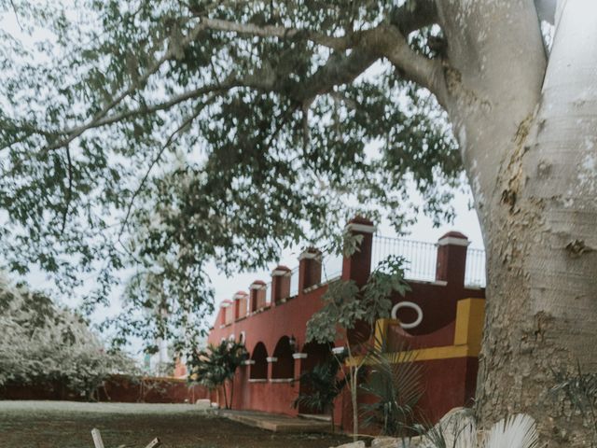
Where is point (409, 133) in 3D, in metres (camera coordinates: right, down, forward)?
(1.64, -1.34, 9.78)

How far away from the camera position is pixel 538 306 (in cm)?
411

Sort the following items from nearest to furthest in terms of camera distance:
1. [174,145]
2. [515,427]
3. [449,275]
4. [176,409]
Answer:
[515,427], [174,145], [449,275], [176,409]

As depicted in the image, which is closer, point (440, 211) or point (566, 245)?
point (566, 245)

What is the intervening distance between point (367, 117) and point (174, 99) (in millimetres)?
2904

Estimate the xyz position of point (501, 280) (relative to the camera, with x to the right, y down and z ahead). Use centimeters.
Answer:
(136, 38, 445)

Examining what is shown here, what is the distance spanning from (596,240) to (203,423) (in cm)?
1126

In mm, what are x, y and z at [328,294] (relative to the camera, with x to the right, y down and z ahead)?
(483, 1121, 10562)

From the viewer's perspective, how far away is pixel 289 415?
578 inches

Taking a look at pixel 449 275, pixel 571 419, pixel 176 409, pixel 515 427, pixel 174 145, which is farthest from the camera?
pixel 176 409

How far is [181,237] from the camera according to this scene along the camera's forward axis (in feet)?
33.0

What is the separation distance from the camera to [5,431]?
10258mm

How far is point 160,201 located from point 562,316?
23.2ft

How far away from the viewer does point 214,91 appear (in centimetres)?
816

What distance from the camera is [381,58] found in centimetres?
705

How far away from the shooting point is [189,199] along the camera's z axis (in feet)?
31.1

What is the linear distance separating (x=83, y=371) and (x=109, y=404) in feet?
5.50

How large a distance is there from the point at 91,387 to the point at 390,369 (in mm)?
20938

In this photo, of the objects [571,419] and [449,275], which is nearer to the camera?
[571,419]

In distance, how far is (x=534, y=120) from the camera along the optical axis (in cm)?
452

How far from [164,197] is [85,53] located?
2.76m

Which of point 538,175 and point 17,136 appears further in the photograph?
point 17,136

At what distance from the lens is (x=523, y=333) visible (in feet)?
13.7
